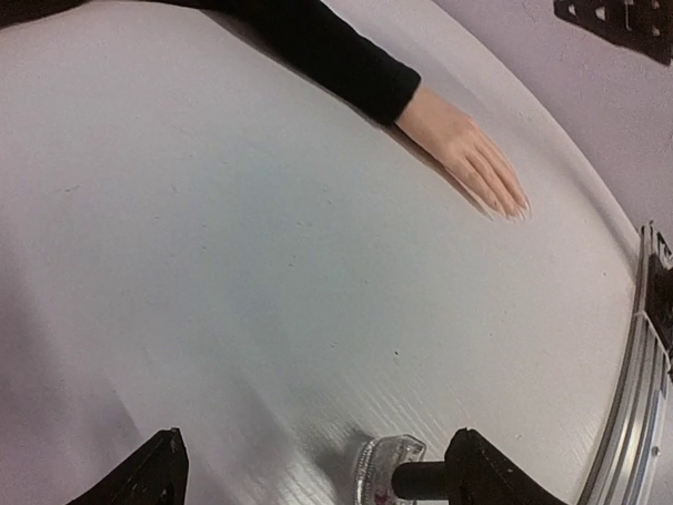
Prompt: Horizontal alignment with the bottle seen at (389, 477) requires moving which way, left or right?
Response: Right.

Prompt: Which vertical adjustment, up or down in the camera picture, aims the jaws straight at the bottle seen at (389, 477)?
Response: Down.

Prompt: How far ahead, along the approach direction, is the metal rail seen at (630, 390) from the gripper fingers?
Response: Roughly 127 millimetres.

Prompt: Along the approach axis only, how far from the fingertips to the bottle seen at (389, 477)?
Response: Roughly 23 millimetres.

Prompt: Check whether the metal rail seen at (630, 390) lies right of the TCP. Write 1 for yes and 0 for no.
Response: 1

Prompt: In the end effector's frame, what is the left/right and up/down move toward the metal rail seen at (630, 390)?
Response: Right by 303 millimetres, down by 145 millimetres.

